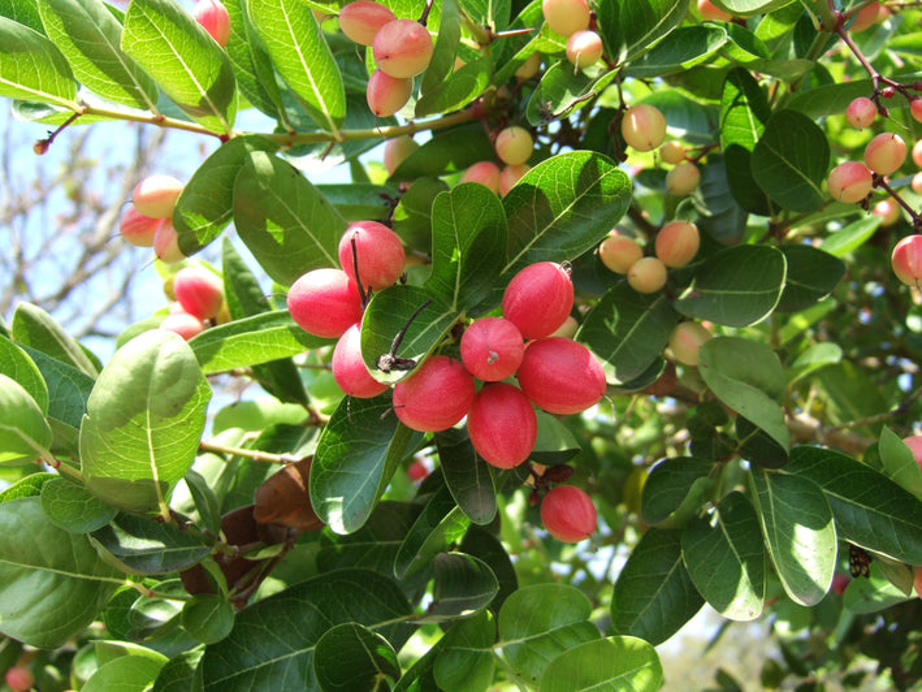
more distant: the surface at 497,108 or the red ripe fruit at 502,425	The surface at 497,108.
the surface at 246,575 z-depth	12.6 inches.
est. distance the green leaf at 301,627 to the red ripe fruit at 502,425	3.2 inches.
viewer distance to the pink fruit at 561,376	10.3 inches.
